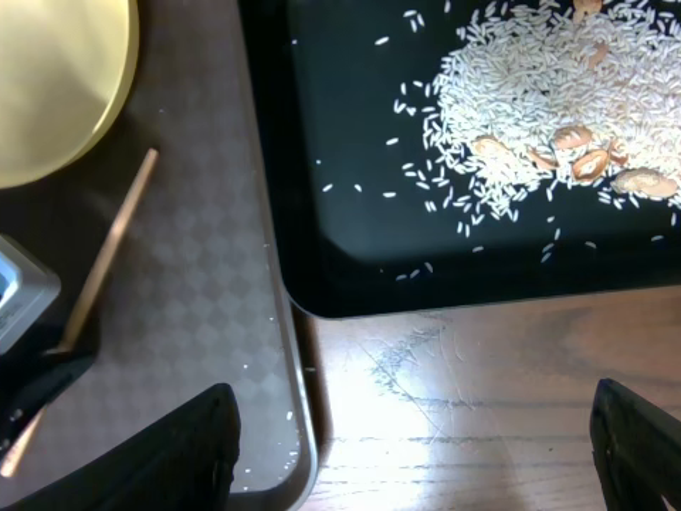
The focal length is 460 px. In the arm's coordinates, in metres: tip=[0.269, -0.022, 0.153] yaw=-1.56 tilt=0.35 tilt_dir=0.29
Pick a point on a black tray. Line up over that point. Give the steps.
Black tray: pixel (358, 239)
Where the gripper would land: (435, 297)
Error right in the picture ≈ -0.045 m
Error up in the picture ≈ 0.027 m
Picture right, in the arm's axes = (cos(yaw), sin(yaw)) = (cos(-1.56), sin(-1.56)) = (0.011, -1.000)
Picture up, in the arm's axes = (-sin(yaw), cos(yaw)) = (1.000, 0.011)
Move = error right × picture right + error up × picture up = -0.045 × (0.011, -1.000) + 0.027 × (1.000, 0.011) = (0.027, 0.045) m
Target = tip + move = (0.269, -0.022) + (0.027, 0.045) = (0.296, 0.023) m
Length of the move = √(0.027² + 0.045²) = 0.052 m
Lined up already (within 0.02 m)? 0.052 ≥ 0.02, so no
